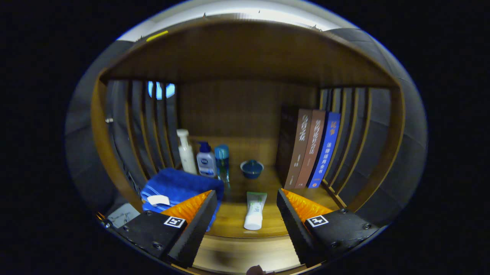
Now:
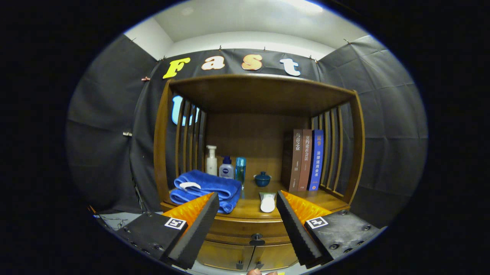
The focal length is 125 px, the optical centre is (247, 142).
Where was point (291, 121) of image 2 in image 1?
[291, 91]
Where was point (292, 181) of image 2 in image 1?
[289, 178]
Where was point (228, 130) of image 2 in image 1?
[205, 103]
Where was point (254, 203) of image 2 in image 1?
[239, 212]
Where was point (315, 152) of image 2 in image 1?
[325, 144]
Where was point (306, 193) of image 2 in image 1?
[304, 190]
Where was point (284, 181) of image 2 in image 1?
[279, 168]
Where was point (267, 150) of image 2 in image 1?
[259, 129]
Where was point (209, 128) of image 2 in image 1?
[181, 103]
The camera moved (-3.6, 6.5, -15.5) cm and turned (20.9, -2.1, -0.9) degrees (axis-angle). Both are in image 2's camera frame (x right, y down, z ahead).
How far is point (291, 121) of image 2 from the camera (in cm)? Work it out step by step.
Same point in image 1: (291, 91)
Lens distortion: too large to triangulate
Depth ≈ 58.6 cm
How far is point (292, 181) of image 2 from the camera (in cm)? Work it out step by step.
Same point in image 1: (289, 178)
Lens distortion: too large to triangulate
Depth ≈ 41.5 cm
